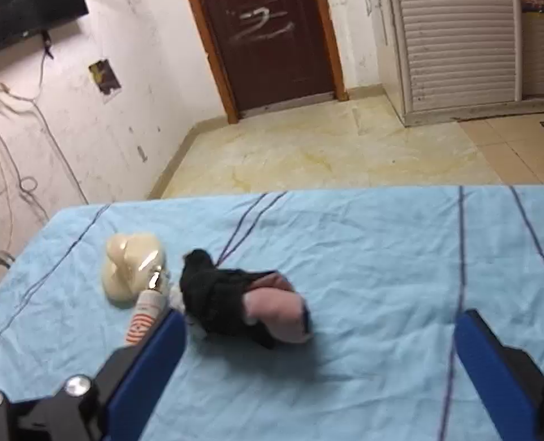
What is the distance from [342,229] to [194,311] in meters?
0.12

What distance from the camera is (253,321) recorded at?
169 millimetres

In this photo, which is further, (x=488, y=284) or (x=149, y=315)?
(x=149, y=315)

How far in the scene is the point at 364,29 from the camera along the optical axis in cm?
205.2

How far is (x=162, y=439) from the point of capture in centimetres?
15.4

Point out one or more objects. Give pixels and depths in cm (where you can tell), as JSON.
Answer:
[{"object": "sock", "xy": [246, 304], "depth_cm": 16.9}, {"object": "tube", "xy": [143, 318]}]

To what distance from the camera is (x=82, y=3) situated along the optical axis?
1.26 meters

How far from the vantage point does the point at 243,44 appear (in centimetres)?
225.3

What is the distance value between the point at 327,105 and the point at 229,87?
74.2cm

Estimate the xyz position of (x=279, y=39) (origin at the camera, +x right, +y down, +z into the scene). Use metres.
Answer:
(0.021, -1.263, 2.209)

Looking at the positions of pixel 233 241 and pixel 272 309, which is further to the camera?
pixel 233 241

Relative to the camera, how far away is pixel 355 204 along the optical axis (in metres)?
0.25

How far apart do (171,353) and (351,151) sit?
5.965ft

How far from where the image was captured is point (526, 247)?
175 millimetres

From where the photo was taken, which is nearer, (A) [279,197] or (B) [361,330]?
(B) [361,330]

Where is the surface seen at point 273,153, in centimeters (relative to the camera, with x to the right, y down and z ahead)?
(0.8, -39.1, 202.7)

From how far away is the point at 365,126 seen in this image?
1987 millimetres

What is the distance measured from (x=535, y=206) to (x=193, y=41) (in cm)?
251.4
